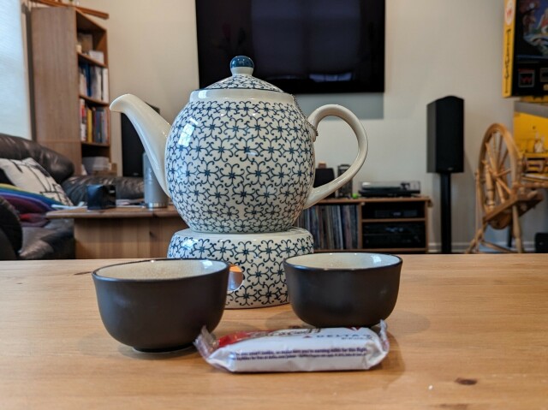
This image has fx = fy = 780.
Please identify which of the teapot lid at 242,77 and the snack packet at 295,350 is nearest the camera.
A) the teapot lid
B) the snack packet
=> B
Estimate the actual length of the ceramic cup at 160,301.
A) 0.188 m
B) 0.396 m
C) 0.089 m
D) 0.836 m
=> C
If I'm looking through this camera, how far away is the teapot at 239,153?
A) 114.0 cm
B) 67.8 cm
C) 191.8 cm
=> B
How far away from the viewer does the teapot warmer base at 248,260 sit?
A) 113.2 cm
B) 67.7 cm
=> B
